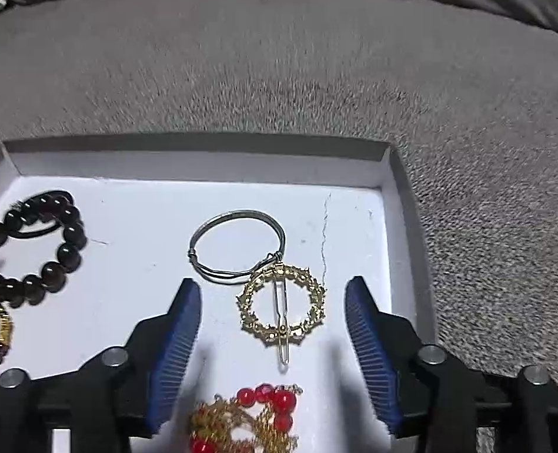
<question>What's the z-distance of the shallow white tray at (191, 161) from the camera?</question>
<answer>21.5 centimeters</answer>
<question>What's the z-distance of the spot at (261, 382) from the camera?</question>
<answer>14.3 centimeters</answer>
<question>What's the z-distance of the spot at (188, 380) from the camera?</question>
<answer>14.4 centimeters</answer>
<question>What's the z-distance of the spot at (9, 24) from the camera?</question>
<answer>56.6 centimeters</answer>
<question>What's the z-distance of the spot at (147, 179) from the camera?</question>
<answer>22.6 centimeters</answer>
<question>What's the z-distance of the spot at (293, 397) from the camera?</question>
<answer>13.1 centimeters</answer>
